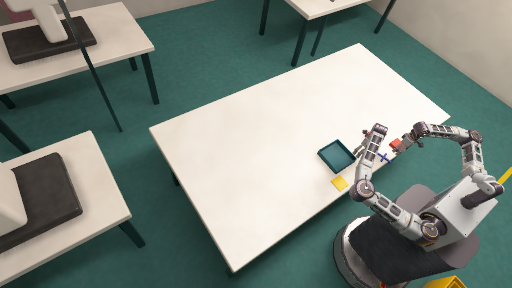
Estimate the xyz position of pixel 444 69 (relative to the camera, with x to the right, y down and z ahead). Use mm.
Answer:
(2800, -1107, 4091)

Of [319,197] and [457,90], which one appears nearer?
[319,197]

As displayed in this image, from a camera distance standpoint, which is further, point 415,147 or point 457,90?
point 457,90

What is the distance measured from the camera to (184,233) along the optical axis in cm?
230.6

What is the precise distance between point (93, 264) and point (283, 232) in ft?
5.020

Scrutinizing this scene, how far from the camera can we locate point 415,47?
4317 millimetres

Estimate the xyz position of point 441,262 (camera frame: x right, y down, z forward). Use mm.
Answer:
(1017, 650, 1510)

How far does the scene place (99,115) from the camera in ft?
9.340

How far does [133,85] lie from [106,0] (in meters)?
1.249

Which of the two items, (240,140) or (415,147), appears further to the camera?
(415,147)

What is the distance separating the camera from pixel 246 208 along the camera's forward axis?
1.661m

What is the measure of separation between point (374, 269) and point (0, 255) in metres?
2.306

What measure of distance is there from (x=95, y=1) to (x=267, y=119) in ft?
9.446

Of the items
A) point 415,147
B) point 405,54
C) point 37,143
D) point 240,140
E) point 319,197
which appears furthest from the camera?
point 405,54

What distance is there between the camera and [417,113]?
91.32 inches

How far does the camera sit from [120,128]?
2725mm

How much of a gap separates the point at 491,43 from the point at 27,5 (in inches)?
198.92

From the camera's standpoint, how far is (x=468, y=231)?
1.314 m

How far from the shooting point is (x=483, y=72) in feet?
12.754

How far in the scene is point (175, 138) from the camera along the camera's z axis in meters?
1.871

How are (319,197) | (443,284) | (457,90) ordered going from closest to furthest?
(319,197) < (443,284) < (457,90)

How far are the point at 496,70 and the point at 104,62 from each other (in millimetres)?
4774

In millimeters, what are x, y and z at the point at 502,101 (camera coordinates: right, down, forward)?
(3444, -594, 3848)
